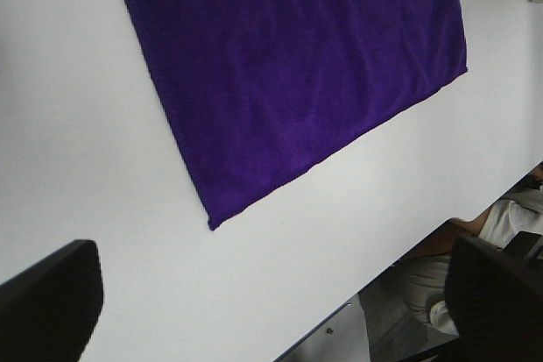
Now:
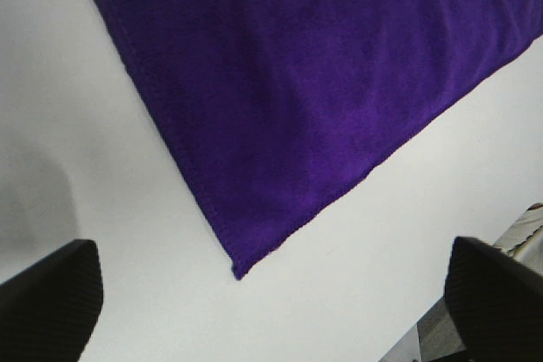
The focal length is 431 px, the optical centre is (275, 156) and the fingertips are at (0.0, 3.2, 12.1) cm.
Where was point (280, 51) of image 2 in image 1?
[248, 75]
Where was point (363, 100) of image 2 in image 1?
[305, 115]
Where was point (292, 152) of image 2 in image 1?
[253, 144]
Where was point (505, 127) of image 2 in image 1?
[421, 150]
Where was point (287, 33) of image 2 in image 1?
[253, 64]
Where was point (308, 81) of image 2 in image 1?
[266, 97]
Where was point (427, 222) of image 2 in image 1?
[358, 216]
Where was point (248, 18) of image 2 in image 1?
[227, 52]
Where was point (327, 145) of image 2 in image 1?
[279, 143]
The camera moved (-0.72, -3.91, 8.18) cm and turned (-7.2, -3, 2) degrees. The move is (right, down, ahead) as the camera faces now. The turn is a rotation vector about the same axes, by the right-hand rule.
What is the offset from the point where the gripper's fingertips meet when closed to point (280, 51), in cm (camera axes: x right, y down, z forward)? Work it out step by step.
Match in image 1: (248, 75)
Lens distortion: small
Without the rotation = (248, 75) rotated by (7.2, 3, -2) degrees = (266, 18)
Parallax in y = 18 - 51 = -33 px
Pixels from centre = 18 - 156 = -138 px
Depth = (focal length * move down - pixels from centre * move ahead) / parallax = (431 * (-3.91) - (-138) * 8.18) / (-33) = (-1685.21 - (-1128.84)) / (-33) = -556.37 / (-33) = 16.9 cm
Right of the camera = (x - centre x) * depth / focal length = (280 - 275) * 16.9 / 431 = 0.2 cm
Down from the camera = (y - centre y) * depth / focal length = (51 - 156) * 16.9 / 431 = -4.1 cm
From the fingertips = (right, down, depth) - fingertips = (0.2, -4.1, 16.9) - (0.0, 3.2, 12.1) = (0.2, -7.3, 4.8) cm
Is that point where the fingertips would close? no
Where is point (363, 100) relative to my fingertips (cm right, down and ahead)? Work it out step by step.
Match in image 1: (305, 115)
Lens distortion: small
Without the rotation = (305, 115) rotated by (7.2, 3, -2) degrees = (326, 58)
Parallax in y = 58 - 100 = -42 px
Pixels from centre = 58 - 156 = -98 px
Depth = (focal length * move down - pixels from centre * move ahead) / parallax = (431 * (-3.91) - (-98) * 8.18) / (-42) = (-1685.21 - (-801.64)) / (-42) = -883.57 / (-42) = 21.0 cm
Right of the camera = (x - centre x) * depth / focal length = (363 - 275) * 21.0 / 431 = 4.3 cm
Down from the camera = (y - centre y) * depth / focal length = (100 - 156) * 21.0 / 431 = -2.7 cm
From the fingertips = (right, down, depth) - fingertips = (4.3, -2.7, 21.0) - (0.0, 3.2, 12.1) = (4.3, -5.9, 8.9) cm
Is that point where the fingertips would close? no
